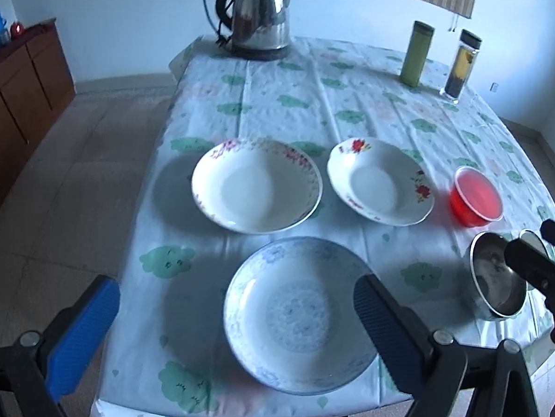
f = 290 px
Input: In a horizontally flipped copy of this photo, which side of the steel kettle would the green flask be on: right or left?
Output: Left
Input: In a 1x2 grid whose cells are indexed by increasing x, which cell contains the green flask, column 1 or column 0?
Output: Column 1
